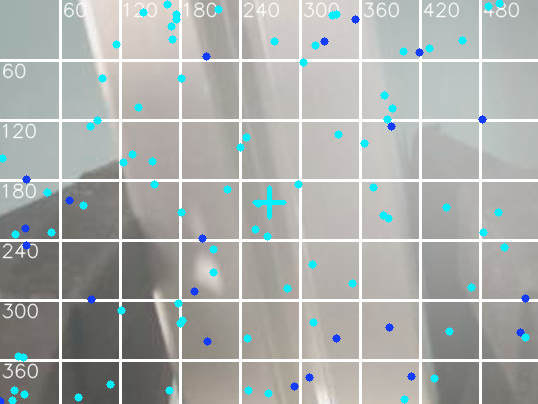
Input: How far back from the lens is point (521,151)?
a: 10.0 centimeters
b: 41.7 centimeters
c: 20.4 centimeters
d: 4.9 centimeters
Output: c
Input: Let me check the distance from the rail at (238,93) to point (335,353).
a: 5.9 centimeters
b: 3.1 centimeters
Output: b
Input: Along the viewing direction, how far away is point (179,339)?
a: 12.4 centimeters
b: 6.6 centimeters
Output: a
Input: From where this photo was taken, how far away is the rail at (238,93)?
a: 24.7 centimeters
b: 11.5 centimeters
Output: b
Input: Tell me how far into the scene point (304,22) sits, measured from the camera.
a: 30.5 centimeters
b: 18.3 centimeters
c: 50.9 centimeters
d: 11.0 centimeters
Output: d
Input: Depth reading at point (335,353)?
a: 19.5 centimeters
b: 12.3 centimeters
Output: b
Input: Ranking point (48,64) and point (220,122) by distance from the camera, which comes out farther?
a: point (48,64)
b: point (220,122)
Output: a
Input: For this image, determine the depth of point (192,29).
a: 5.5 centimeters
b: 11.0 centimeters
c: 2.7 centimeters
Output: b
